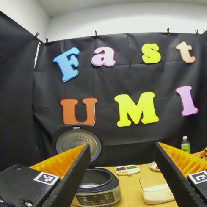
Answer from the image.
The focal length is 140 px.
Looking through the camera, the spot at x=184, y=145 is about 76.5 cm away.
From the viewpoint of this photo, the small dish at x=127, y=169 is 79.7 cm away.
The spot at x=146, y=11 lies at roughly 166.2 cm from the camera.
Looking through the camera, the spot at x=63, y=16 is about 203.9 cm away.
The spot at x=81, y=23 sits 189.6 cm from the camera.
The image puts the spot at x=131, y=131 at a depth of 104.6 cm.
